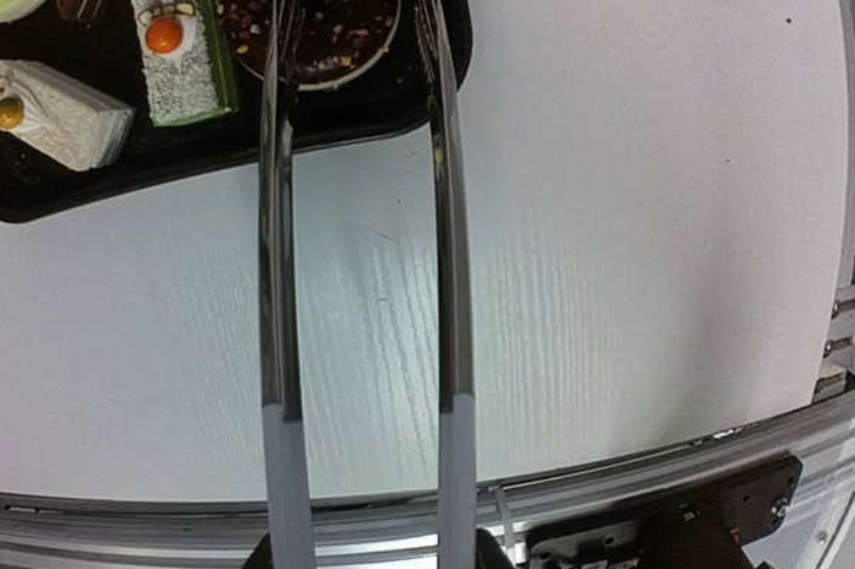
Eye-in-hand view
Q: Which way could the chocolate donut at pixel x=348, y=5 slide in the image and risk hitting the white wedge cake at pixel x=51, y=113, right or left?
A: left
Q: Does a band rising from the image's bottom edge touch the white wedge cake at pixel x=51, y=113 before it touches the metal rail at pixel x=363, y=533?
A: no
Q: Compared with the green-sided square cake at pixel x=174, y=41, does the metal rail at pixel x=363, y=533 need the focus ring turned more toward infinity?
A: yes
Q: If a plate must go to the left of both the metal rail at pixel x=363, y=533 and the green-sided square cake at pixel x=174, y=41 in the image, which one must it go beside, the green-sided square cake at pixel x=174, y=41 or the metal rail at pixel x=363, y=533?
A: the green-sided square cake
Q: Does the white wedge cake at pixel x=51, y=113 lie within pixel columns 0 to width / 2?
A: yes
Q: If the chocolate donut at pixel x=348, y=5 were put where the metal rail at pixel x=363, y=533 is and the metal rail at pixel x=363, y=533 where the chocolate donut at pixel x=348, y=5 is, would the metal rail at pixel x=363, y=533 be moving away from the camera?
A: no
